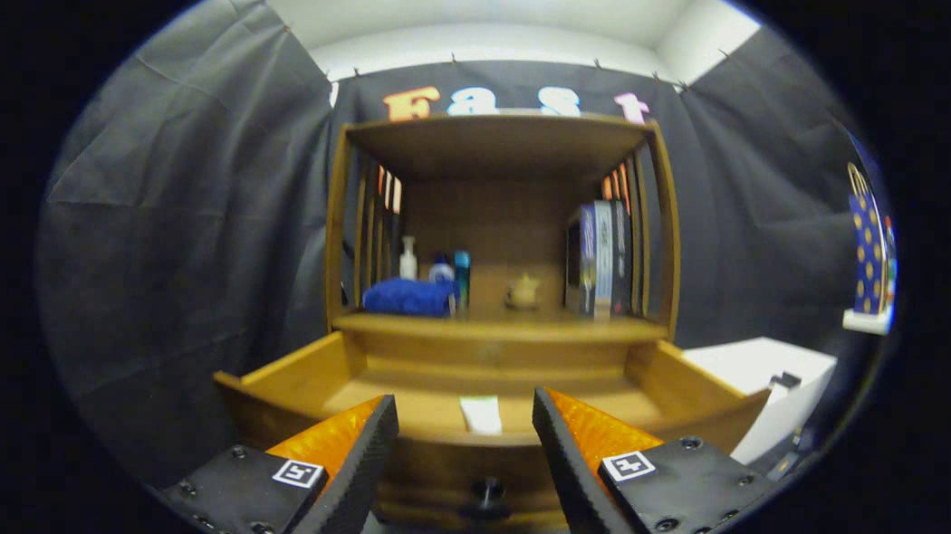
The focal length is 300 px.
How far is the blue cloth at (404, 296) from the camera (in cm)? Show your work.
True span ≈ 17.8 cm
Opposite edges: (363, 295), (449, 299)
Span in the image = √((449 − 363)² + (299 − 295)²) = 86 px
Depth = focal length × true span / span in the image = 300 × 17.8 / 86 = 62.1 cm
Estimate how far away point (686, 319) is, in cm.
111.9
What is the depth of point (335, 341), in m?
0.440
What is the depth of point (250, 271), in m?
0.871
